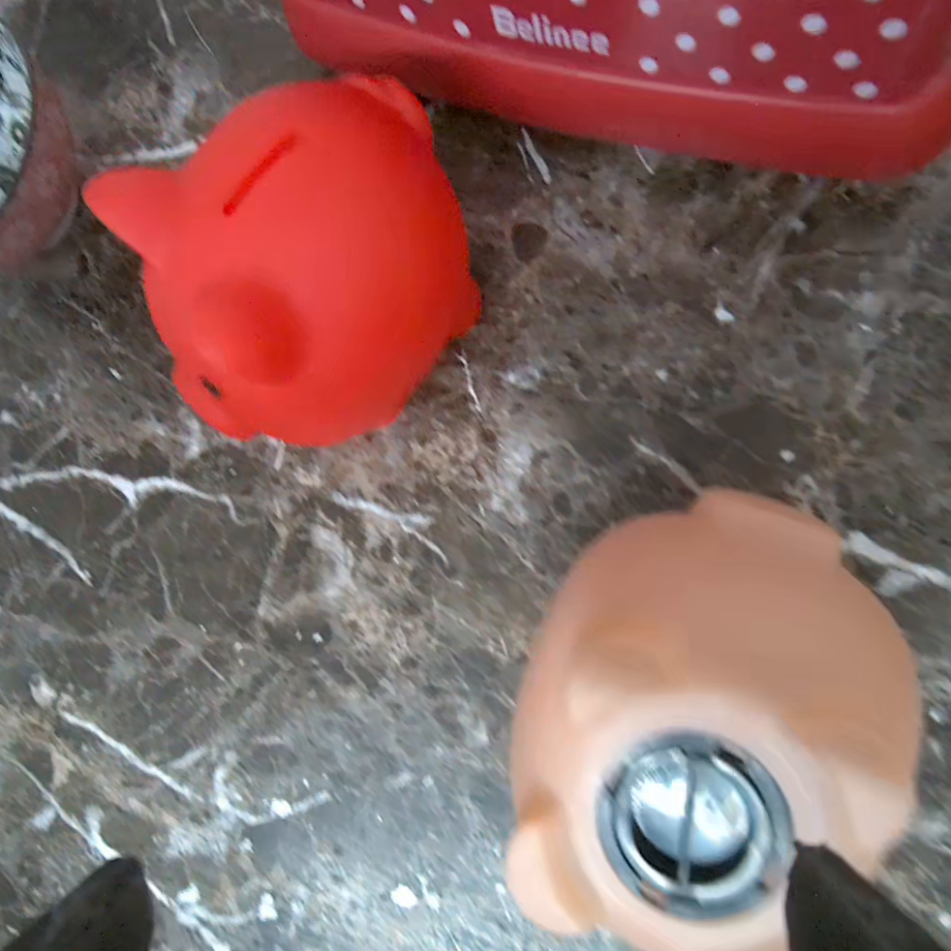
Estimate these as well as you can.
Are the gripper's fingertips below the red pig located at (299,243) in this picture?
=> Yes
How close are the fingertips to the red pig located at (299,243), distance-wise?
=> Approximately 17 cm
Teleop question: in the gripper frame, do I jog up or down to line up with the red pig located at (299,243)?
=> Up
